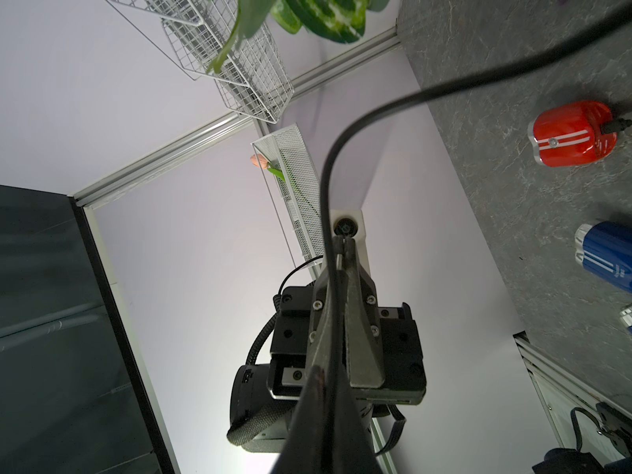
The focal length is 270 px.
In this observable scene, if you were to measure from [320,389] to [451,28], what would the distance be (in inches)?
19.86

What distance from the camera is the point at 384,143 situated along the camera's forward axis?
653mm

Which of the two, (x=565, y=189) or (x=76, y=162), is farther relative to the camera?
(x=76, y=162)

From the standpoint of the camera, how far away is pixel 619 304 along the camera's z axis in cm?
29.6

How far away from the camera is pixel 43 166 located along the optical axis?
2.040 feet

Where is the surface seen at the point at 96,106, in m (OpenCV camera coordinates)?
(-0.425, -0.235, 0.521)

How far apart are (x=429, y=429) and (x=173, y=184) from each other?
890 mm

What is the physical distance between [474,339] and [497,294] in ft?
0.369

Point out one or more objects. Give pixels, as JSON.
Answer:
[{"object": "black cable", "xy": [325, 184]}]

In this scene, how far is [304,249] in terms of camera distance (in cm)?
65.7

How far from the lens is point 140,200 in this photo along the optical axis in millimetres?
770

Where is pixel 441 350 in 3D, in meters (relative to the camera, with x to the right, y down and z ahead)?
(0.304, 0.255, 0.639)

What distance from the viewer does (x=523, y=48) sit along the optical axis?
11.28 inches

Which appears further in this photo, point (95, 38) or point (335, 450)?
point (95, 38)

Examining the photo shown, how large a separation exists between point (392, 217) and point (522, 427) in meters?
0.546

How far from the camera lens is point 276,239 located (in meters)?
0.703

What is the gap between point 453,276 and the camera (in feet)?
2.071

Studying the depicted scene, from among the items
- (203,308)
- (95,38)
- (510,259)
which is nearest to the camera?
(95,38)
